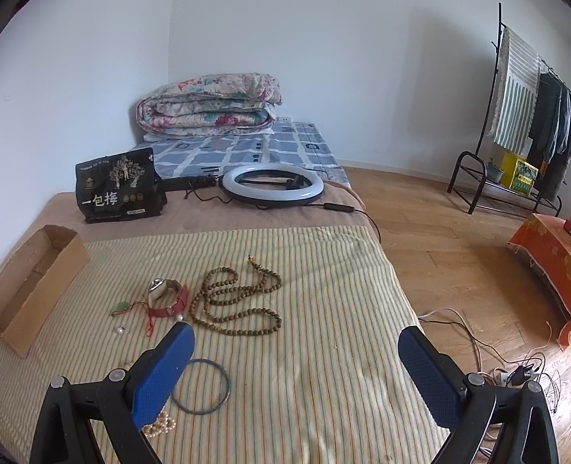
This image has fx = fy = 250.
the spot at x=233, y=250 to the spot at x=328, y=281 dist (metres)	0.167
the spot at x=155, y=389 camera distance (metres)	0.063
shallower of the spot at x=233, y=250 and the spot at x=378, y=70	spot at x=233, y=250
the spot at x=248, y=301 distance from the spot at x=472, y=131 (metres)	2.213
larger camera distance the spot at x=405, y=86 or the spot at x=328, y=281	spot at x=405, y=86
